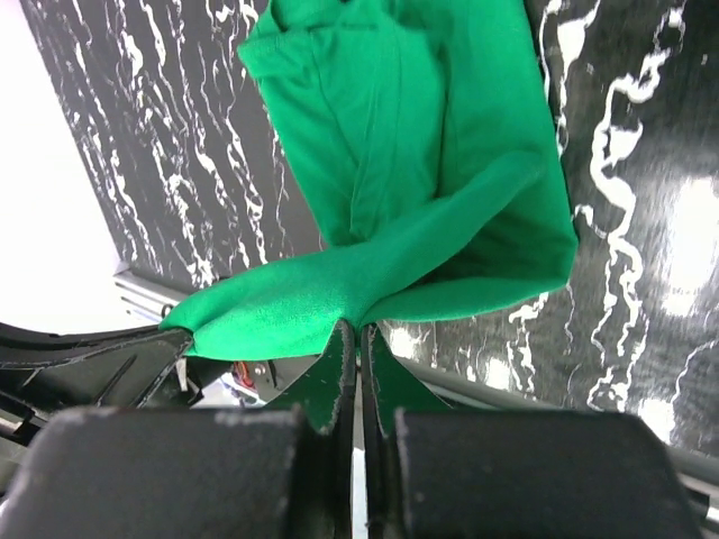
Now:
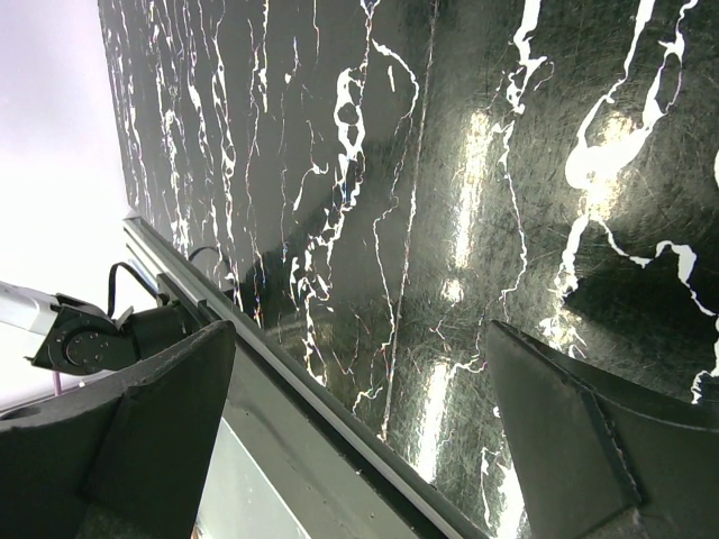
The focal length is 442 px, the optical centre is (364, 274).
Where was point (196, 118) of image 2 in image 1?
[210, 179]
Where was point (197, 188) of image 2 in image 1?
[218, 232]
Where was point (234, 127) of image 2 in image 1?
[258, 181]
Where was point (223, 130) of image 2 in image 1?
[245, 185]
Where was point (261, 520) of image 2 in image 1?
hidden
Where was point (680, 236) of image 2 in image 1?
[582, 203]
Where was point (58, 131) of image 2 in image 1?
[42, 213]
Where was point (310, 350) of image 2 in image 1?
hidden
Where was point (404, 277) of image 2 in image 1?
hidden
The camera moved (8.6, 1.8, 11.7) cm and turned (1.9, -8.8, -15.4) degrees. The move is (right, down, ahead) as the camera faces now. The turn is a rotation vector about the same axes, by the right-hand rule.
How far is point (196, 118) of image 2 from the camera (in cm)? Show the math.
Same point in image 1: (210, 179)
Lens distortion: small
Corrected for the turn = (210, 179) rotated by (-1.9, 8.8, 15.4) degrees = (310, 170)
Parallax in x = 310 − 196 = 114 px
Pixels from centre = 310 − 364 = -54 px
Depth = (focal length × move right − pixels from centre × move ahead) / parallax = (442 × 8.6 − (-54) × 11.7) / 114 = (3801.2 − (-631.8)) / 114 = 4433 / 114 = 38.9 cm
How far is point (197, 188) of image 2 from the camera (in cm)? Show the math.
Same point in image 1: (218, 232)
Lens distortion: small
Corrected for the turn = (218, 232) rotated by (-1.9, 8.8, 15.4) degrees = (303, 221)
Parallax in x = 303 − 197 = 106 px
Pixels from centre = 303 − 364 = -61 px
Depth = (focal length × move right − pixels from centre × move ahead) / parallax = (442 × 8.6 − (-61) × 11.7) / 106 = (3801.2 − (-713.7)) / 106 = 4514.9 / 106 = 42.6 cm
